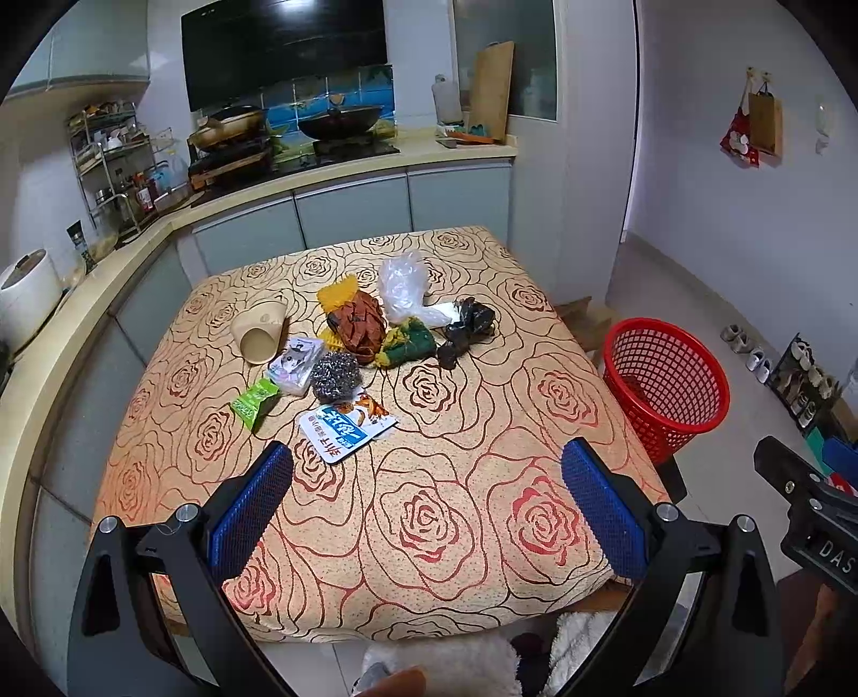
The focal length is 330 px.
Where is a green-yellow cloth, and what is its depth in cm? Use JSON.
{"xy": [411, 343], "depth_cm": 37.5}
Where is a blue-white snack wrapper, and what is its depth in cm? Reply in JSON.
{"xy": [346, 427], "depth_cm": 31.6}
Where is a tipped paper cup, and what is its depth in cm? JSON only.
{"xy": [261, 333], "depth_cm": 37.6}
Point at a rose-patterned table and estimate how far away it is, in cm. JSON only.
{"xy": [429, 515], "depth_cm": 24.9}
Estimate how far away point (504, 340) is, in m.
0.40
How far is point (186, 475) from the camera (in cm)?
27.4
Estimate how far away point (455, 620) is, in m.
0.18
